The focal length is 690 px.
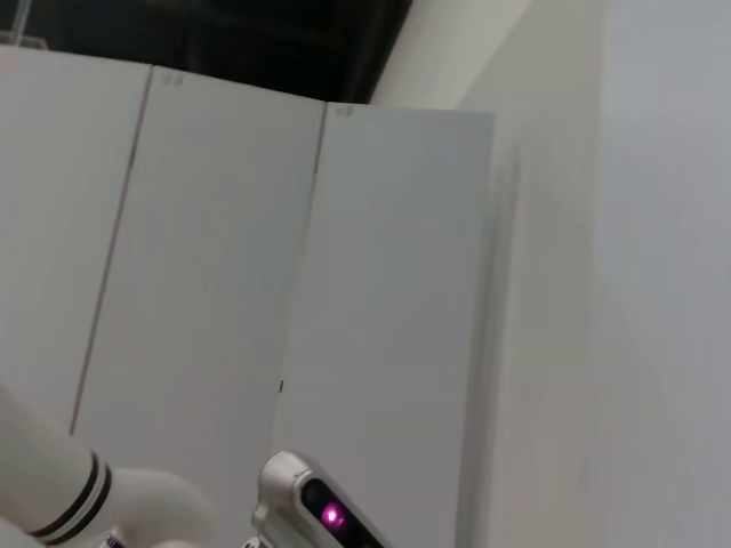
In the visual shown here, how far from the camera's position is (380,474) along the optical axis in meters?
1.393

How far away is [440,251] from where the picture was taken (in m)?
1.438

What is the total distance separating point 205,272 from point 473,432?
64.6cm

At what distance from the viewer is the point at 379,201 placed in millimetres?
1465

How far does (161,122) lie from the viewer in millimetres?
1491

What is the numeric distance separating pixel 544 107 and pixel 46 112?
1.024m

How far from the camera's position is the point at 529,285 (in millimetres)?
1190

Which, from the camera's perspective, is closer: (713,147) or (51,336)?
(713,147)

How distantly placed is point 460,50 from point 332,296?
2.859ft

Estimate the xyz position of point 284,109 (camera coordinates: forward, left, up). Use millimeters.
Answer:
(1509, 193, 364)

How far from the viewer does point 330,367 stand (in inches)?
56.14

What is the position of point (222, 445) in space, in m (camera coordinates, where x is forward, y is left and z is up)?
(1.421, 0.310, -0.348)

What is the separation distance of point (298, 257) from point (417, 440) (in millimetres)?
454

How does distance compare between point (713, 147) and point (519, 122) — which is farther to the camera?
point (519, 122)

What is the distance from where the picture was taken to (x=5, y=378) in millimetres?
1397

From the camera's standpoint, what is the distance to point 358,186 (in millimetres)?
1476

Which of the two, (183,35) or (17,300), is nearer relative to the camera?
(17,300)

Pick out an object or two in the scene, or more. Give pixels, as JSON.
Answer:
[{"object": "pink light", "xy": [331, 515]}]
